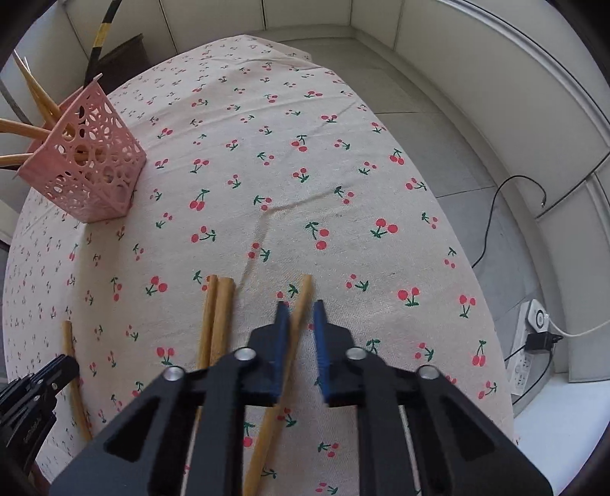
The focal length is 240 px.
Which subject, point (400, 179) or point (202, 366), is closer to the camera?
point (202, 366)

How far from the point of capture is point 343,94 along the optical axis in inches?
7.64

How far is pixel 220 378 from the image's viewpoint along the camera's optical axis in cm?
6.6

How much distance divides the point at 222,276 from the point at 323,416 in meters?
0.10

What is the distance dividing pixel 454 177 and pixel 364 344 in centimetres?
54.8

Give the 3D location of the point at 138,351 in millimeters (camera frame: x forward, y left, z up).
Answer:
(118, 107, -66)

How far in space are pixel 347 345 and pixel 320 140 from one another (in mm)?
147

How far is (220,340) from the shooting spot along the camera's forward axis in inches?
4.63

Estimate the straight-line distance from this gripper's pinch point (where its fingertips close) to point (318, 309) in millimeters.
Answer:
19

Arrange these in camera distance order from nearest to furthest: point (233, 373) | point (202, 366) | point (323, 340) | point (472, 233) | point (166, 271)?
point (233, 373) → point (323, 340) → point (202, 366) → point (166, 271) → point (472, 233)

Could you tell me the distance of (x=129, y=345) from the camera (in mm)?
119

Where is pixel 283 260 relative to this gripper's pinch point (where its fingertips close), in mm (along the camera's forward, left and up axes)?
(7, 12, 32)

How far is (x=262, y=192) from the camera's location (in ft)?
0.50

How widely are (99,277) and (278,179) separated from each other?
16.3 cm

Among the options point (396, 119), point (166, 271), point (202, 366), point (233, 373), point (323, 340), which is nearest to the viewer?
point (233, 373)

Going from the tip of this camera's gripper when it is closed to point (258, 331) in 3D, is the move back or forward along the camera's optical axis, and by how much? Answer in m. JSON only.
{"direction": "back", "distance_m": 0.033}

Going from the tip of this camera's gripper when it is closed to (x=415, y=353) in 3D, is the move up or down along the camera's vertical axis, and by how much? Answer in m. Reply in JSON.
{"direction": "down", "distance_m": 0.021}

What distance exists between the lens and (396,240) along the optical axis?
0.14m

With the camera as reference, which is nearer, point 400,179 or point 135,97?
point 400,179

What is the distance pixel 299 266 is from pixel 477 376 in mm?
139

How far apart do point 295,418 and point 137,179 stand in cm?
22.0

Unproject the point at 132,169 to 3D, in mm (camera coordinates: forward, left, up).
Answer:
(157, 146, 72)

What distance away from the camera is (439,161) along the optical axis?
488 millimetres

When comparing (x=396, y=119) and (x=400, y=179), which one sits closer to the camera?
(x=400, y=179)

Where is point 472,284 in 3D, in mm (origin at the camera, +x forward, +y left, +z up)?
(125, -114, -21)

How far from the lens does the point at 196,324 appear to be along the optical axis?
12.4 cm

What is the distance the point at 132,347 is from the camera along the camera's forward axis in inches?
4.67
